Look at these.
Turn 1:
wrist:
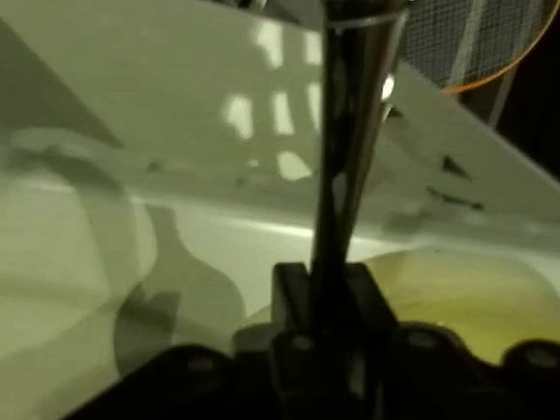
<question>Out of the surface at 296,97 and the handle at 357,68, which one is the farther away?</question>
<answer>I'd go with the surface at 296,97.</answer>
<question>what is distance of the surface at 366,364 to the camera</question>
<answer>14.6 cm.</answer>
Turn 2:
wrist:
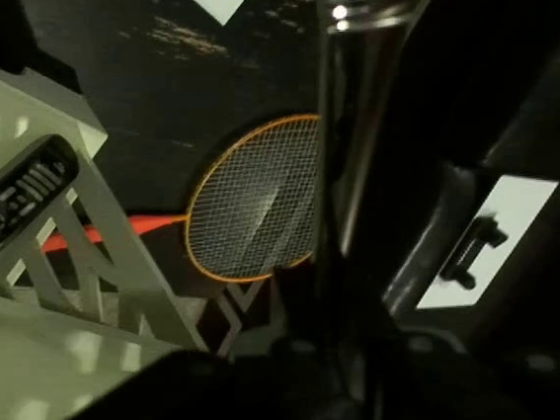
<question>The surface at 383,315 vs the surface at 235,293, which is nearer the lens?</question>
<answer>That would be the surface at 383,315.</answer>
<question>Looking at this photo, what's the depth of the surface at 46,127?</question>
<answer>Looks like 69.7 cm.</answer>
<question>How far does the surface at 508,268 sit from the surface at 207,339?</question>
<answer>They're about 67.6 cm apart.</answer>
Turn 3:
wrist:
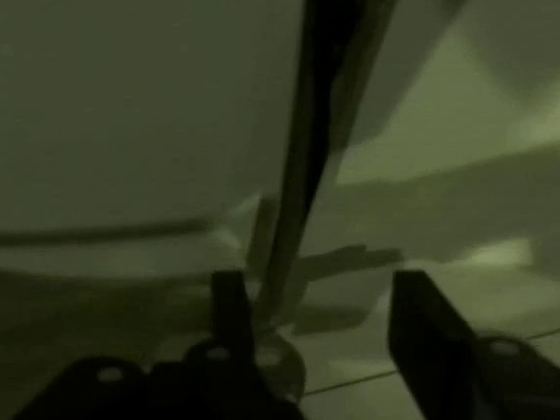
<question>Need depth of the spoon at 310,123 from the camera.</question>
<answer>That's 14.1 cm.</answer>
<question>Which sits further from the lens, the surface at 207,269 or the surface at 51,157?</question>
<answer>The surface at 207,269.</answer>
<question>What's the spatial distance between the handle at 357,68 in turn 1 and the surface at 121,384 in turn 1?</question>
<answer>I get 6.7 cm.</answer>
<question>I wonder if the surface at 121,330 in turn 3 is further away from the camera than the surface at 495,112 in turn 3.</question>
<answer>yep</answer>
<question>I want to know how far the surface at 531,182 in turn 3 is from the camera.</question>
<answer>Roughly 18.6 cm from the viewpoint.</answer>
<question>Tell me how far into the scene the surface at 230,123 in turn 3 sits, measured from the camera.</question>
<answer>Roughly 13.4 cm.</answer>
